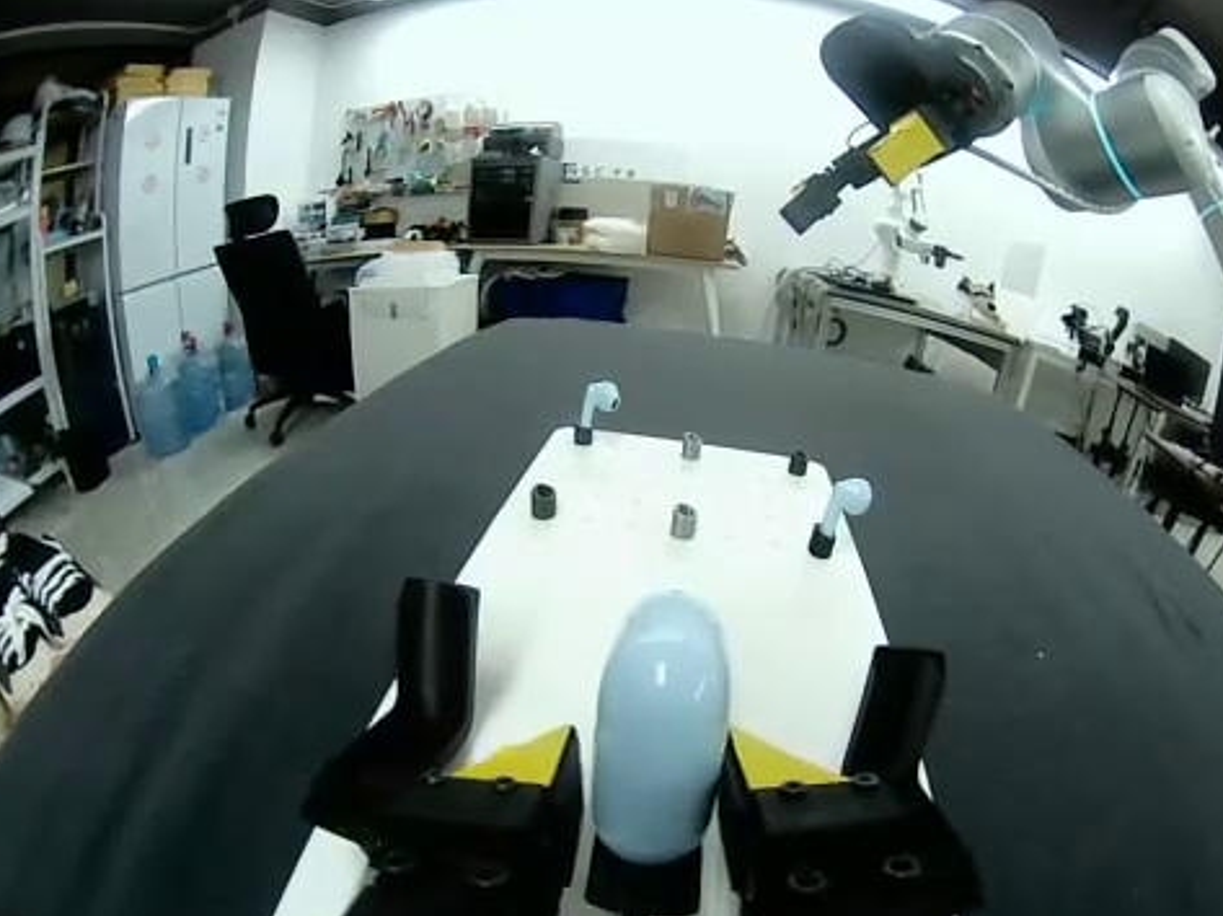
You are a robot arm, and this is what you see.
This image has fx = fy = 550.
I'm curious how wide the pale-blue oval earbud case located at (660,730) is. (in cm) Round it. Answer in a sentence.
I'd put it at 2 cm.
